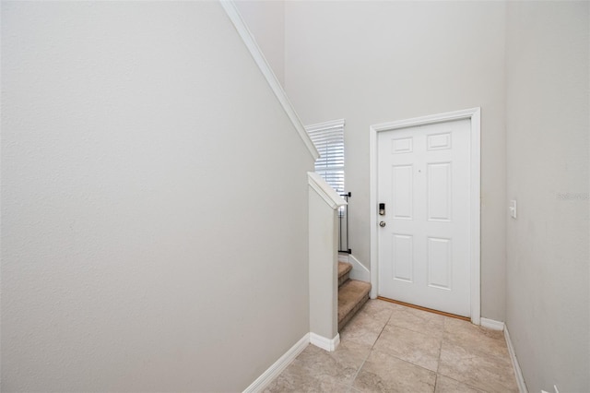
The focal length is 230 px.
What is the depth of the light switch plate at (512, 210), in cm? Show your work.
Opposite edges: (512, 199), (513, 218)
Actual size ≈ 14.6 cm
Size in the image = √((513 − 512)² + (218 − 199)²) = 19 px
Depth = focal length × actual size ÷ size in the image = 230 × 14.6 ÷ 19 = 176.7 cm
